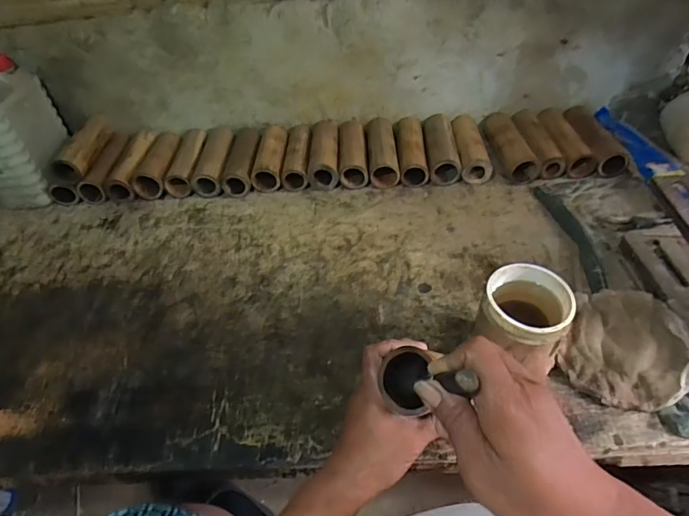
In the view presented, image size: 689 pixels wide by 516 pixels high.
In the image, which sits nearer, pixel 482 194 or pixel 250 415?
pixel 250 415

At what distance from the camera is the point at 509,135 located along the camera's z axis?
887 mm

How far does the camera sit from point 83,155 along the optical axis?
0.855 metres

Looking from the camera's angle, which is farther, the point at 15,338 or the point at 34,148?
the point at 34,148

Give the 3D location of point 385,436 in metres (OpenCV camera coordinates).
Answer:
(0.037, 0.158, 0.406)

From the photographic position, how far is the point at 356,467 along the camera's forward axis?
39.4 cm

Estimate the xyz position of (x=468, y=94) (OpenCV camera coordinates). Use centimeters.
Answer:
(25.0, -33.0, 92.2)

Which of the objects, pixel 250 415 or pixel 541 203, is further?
pixel 541 203

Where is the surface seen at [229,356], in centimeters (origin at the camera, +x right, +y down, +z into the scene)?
(-15.7, 13.6, 63.0)

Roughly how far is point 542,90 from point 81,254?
93.2 cm

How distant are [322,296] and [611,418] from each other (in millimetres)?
397

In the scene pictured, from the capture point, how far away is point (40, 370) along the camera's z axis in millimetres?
634

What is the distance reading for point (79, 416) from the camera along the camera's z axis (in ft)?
1.926

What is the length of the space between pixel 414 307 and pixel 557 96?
1.957 ft

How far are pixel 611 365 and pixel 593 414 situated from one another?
66mm

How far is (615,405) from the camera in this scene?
53.3 centimetres

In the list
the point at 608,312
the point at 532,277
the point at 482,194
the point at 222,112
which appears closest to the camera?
the point at 532,277

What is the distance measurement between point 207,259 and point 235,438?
1.045 ft

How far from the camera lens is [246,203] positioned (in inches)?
34.27

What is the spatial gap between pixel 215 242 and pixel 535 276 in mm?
519

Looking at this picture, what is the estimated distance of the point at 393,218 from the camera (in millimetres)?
810

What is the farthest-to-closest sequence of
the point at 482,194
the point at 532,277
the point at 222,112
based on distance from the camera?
1. the point at 222,112
2. the point at 482,194
3. the point at 532,277

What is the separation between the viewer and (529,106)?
94.7 centimetres
